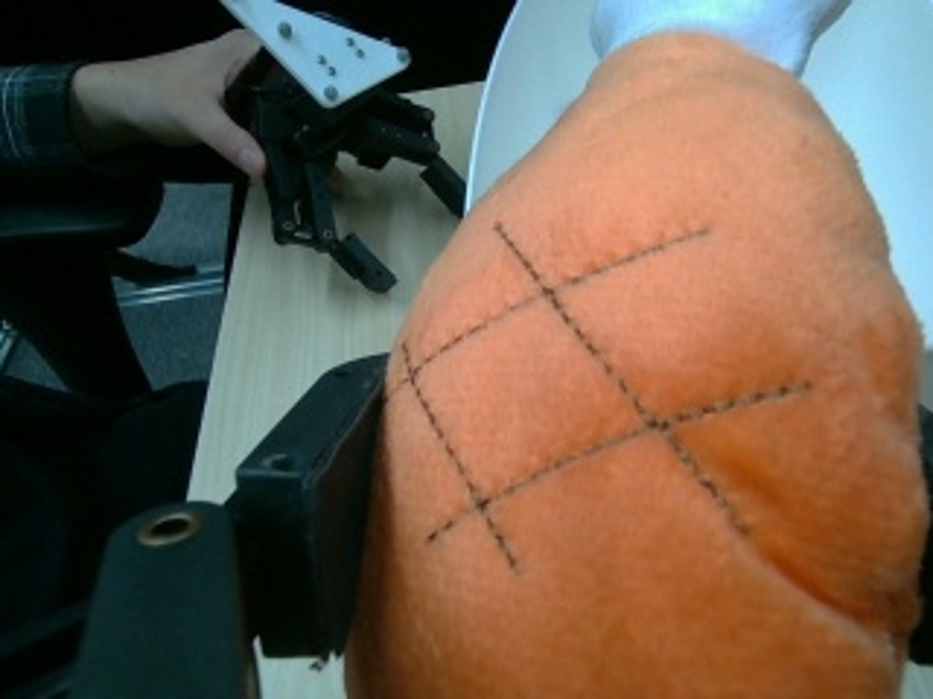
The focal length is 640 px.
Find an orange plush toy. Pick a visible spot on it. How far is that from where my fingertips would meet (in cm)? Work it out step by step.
Where the fingertips would meet: pixel (582, 386), depth ≈ 11.2 cm
Orange plush toy: pixel (651, 508), depth ≈ 5.7 cm
Forward = object depth - fingertip depth = 5.7 - 11.2 = -5.5 cm
Right of the fingertips ≈ 0.2 cm
Down from the fingertips ≈ 0.8 cm
Straight-line distance = √(forward² + right² + down²) = √((-5.5)² + 0.2² + 0.8²) = 5.6 cm
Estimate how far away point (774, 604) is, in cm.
5.4
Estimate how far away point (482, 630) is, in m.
0.062
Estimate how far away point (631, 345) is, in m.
0.059
